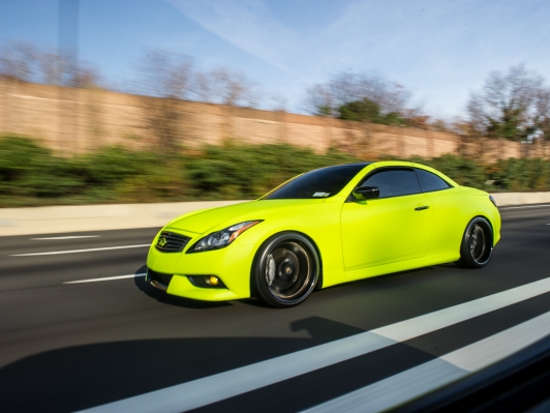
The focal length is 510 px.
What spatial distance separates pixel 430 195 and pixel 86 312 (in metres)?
3.94

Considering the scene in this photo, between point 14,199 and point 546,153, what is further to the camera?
point 546,153

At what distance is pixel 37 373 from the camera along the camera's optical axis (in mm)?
3235

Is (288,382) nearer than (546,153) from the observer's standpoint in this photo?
Yes

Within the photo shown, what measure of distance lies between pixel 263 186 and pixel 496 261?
11275 millimetres

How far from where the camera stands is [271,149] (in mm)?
18588

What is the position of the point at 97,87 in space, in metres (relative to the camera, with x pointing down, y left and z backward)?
(-4.10, 6.10, -17.81)

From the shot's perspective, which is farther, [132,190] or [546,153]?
[546,153]

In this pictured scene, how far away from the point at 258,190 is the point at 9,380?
574 inches

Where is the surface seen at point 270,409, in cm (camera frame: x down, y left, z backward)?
(104, 2, -264)

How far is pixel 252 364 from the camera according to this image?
10.8ft

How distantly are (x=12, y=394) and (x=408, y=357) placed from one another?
93.5 inches

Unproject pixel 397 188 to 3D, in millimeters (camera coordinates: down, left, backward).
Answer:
(-200, -1395, -5797)

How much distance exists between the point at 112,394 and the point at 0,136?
1307 cm

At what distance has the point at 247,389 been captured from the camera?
113 inches

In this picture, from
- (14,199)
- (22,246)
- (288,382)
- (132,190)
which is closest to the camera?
(288,382)

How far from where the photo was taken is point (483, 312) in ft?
14.3

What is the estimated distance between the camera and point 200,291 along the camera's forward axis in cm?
436

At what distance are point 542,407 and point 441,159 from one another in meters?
24.1

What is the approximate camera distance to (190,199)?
1626 centimetres

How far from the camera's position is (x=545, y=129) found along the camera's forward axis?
3409cm

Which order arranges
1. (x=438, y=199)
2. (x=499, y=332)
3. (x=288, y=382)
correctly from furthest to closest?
(x=438, y=199) > (x=499, y=332) > (x=288, y=382)

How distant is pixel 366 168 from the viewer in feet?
18.7
